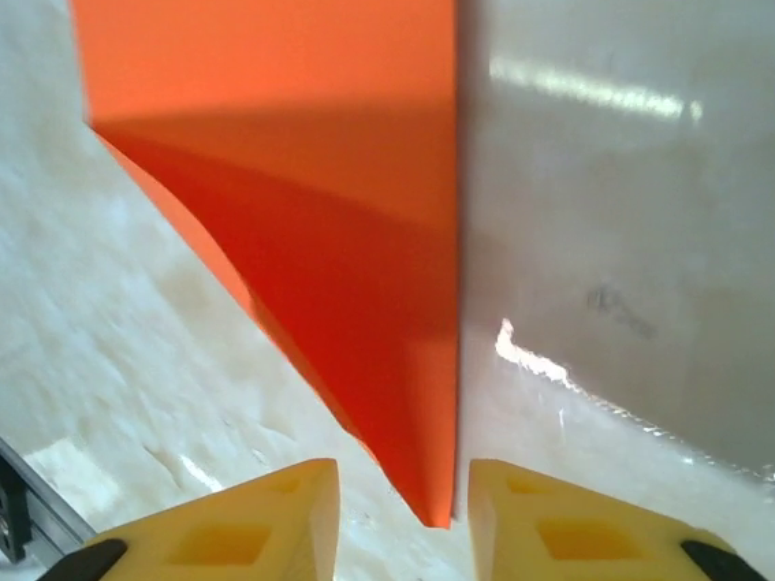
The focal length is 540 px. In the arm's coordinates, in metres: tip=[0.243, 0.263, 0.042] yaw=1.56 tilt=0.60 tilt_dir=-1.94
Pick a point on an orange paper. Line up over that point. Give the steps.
Orange paper: at (272, 86)
Going straight down, the gripper lands at: (486, 405)
Offset right in the picture ≈ -0.050 m
Offset up in the picture ≈ 0.069 m
Picture right, in the arm's axes = (cos(yaw), sin(yaw)) = (cos(1.56), sin(1.56)) = (0.011, 1.000)
Picture up, in the arm's axes = (-sin(yaw), cos(yaw)) = (-1.000, 0.011)
Move = offset right × picture right + offset up × picture up = -0.050 × (0.011, 1.000) + 0.069 × (-1.000, 0.011) = (-0.070, -0.049) m
Goal = tip + move = (0.243, 0.263) + (-0.070, -0.049) = (0.173, 0.214) m
Length of the move = √((-0.070)² + (-0.049)²) = 0.085 m
Lined up before moving (within 0.02 m)? 0.085 ≥ 0.02, so no
